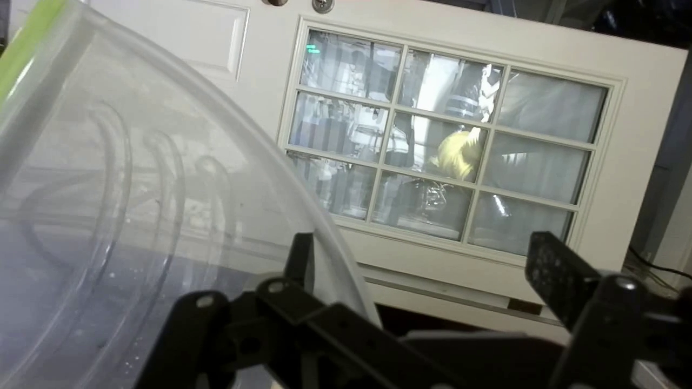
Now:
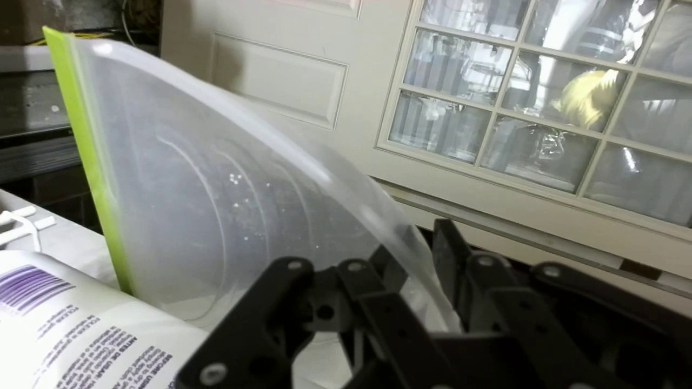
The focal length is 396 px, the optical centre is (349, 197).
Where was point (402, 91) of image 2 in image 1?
[291, 152]
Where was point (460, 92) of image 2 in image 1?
[348, 152]
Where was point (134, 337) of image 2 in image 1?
out of view
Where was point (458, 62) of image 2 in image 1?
[344, 124]
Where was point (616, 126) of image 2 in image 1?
[485, 177]
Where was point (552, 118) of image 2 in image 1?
[432, 172]
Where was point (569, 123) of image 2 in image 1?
[447, 177]
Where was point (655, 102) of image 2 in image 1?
[511, 156]
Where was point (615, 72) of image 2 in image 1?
[478, 130]
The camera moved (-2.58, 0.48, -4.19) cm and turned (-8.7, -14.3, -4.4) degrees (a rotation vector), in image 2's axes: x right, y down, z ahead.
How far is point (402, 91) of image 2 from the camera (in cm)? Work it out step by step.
In image 1: (291, 152)
Lens distortion: small
Without the rotation = (291, 152) rotated by (8.7, 14.3, 4.4) degrees = (396, 89)
Shift in x = 396 - 402 = -6 px, too small to triangulate
Depth by eye ≈ 129.3 cm
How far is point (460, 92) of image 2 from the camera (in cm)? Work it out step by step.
In image 1: (348, 152)
Lens distortion: small
Without the rotation = (348, 152) rotated by (8.7, 14.3, 4.4) degrees = (457, 91)
Shift in x = 457 - 460 = -3 px, too small to triangulate
Depth by eye ≈ 123.8 cm
